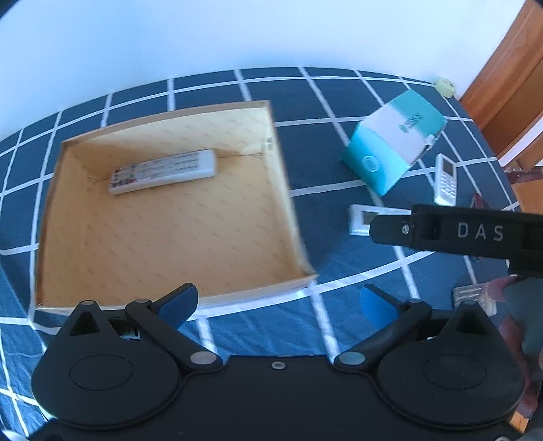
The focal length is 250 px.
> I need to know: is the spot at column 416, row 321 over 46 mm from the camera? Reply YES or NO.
YES
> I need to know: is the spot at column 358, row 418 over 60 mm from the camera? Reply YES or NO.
NO
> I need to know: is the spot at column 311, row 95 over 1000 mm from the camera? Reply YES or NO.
NO
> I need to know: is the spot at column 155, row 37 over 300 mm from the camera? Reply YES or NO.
YES
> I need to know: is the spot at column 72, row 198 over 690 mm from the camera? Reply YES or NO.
NO
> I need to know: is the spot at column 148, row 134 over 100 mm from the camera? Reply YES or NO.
YES
